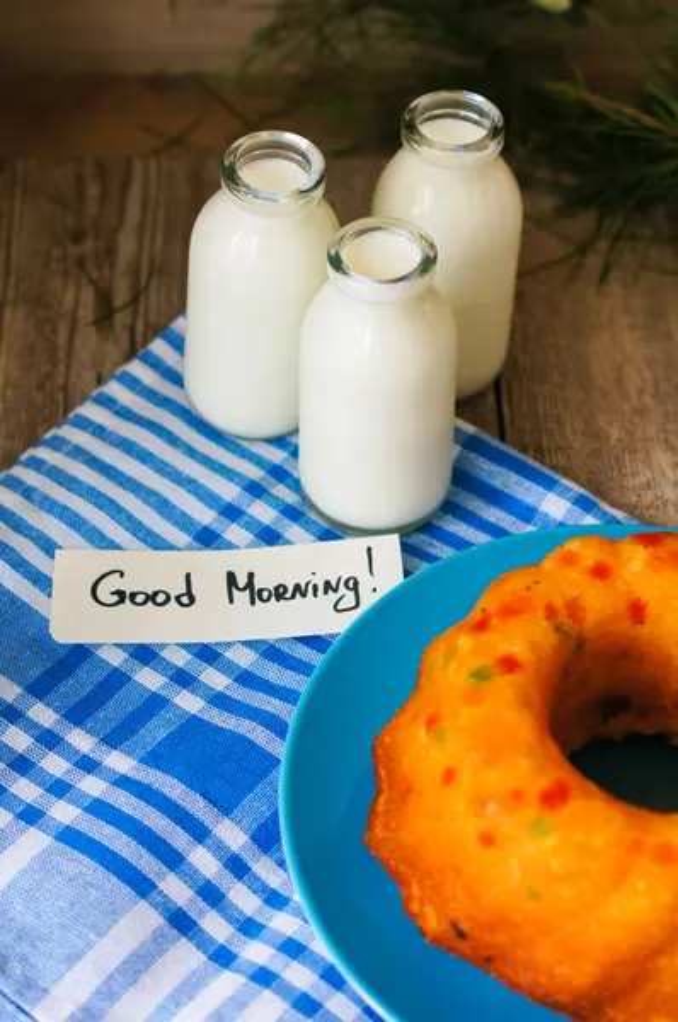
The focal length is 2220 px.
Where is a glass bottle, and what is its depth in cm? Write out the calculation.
Position in the image: (379, 382)
Opposite edges: (372, 532), (382, 222)
Size in the image = sqrt((382 - 372)**2 + (532 - 222)**2) = 310 px
Physical size ~ 10.9 cm
Depth = focal length * physical size / size in the image = 2220 * 10.9 / 310 = 78.1 cm
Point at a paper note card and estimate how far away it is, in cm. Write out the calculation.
Position in the image: (220, 593)
Opposite edges: (53, 603), (401, 579)
Size in the image = sqrt((401 - 53)**2 + (603 - 579)**2) = 349 px
Physical size ~ 12.8 cm
Depth = focal length * physical size / size in the image = 2220 * 12.8 / 349 = 81.4 cm
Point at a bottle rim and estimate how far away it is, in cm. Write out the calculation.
Position in the image: (379, 281)
Opposite edges: (327, 254), (436, 259)
Size in the image = sqrt((436 - 327)**2 + (259 - 254)**2) = 109 px
Physical size ~ 3.7 cm
Depth = focal length * physical size / size in the image = 2220 * 3.7 / 109 = 75.4 cm
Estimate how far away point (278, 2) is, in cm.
103.8
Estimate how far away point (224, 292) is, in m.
0.810
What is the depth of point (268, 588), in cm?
81.3
